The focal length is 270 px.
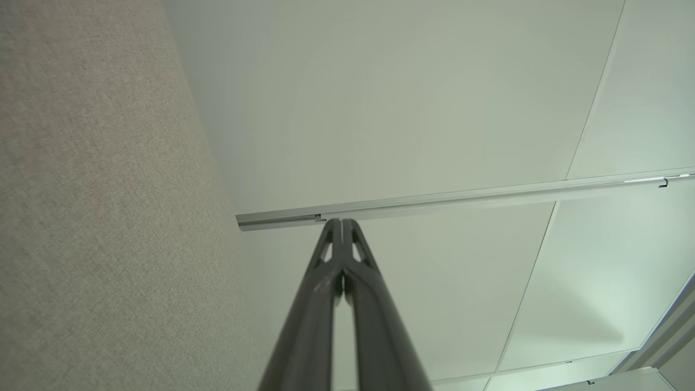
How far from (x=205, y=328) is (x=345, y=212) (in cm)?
53.3

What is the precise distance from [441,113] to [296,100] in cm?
36.9

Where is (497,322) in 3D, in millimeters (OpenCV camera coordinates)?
(653, 516, 1166)

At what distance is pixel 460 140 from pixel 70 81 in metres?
0.755

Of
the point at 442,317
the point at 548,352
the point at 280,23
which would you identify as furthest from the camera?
the point at 548,352

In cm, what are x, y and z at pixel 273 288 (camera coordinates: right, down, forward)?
(-26.7, 29.0, 93.8)

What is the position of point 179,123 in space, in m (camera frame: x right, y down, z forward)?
(-0.197, -0.097, 0.304)

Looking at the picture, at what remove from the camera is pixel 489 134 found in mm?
730

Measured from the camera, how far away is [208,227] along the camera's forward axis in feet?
1.089

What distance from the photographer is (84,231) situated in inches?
6.40

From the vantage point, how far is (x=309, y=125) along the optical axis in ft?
2.191

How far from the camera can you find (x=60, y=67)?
157 mm

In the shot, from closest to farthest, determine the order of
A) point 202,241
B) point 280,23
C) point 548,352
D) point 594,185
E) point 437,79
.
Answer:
1. point 202,241
2. point 280,23
3. point 437,79
4. point 594,185
5. point 548,352

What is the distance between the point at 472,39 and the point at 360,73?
269mm

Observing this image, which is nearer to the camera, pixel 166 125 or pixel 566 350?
pixel 166 125

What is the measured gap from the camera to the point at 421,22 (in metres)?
0.581

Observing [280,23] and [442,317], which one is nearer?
[280,23]

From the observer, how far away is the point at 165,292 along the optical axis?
233 millimetres

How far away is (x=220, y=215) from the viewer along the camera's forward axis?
38.7 cm

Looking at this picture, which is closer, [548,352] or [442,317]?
[442,317]

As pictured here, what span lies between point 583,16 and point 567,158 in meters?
0.374

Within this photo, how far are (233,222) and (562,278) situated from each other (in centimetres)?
126.2

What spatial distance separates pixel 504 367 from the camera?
138.6 cm
